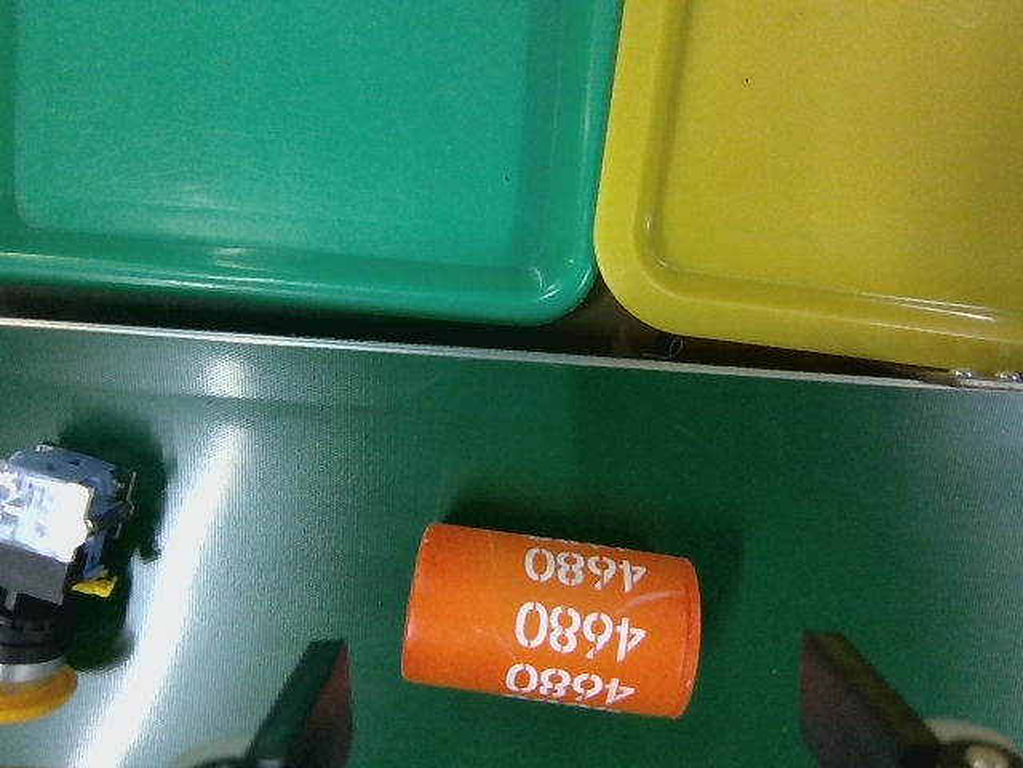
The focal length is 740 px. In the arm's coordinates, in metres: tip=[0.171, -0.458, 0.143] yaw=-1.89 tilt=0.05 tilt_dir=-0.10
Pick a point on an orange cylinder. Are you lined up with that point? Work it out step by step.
Orange cylinder: at (528, 616)
Going straight down, the gripper lands at: (559, 580)
Offset right in the picture ≈ -0.009 m
Offset up in the picture ≈ -0.009 m
Picture right, in the arm's axes = (cos(yaw), sin(yaw)) = (cos(-1.89), sin(-1.89)) = (-0.314, -0.949)
Picture up, in the arm's axes = (-sin(yaw), cos(yaw)) = (0.949, -0.314)
Move = offset right · picture right + offset up · picture up = -0.009 · (-0.314, -0.949) + (-0.009) · (0.949, -0.314) = (-0.006, 0.011) m
Target = tip + move = (0.171, -0.458) + (-0.006, 0.011) = (0.165, -0.447) m
Length of the move = √((-0.006)² + 0.011²) = 0.013 m
Lined up (within 0.02 m)? 0.013 < 0.02, so yes
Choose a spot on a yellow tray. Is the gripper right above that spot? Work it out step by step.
Yellow tray: at (811, 183)
Going straight down, the gripper lands at: (559, 580)
Offset right in the picture ≈ 0.103 m
Offset up in the picture ≈ 0.125 m
Picture right, in the arm's axes = (cos(yaw), sin(yaw)) = (cos(-1.89), sin(-1.89)) = (-0.314, -0.949)
Picture up, in the arm's axes = (-sin(yaw), cos(yaw)) = (0.949, -0.314)
Move = offset right · picture right + offset up · picture up = 0.103 · (-0.314, -0.949) + 0.125 · (0.949, -0.314) = (0.086, -0.137) m
Target = tip + move = (0.171, -0.458) + (0.086, -0.137) = (0.257, -0.595) m
Length of the move = √(0.086² + (-0.137)²) = 0.162 m
Lined up (within 0.02 m)? 0.162 ≥ 0.02, so no
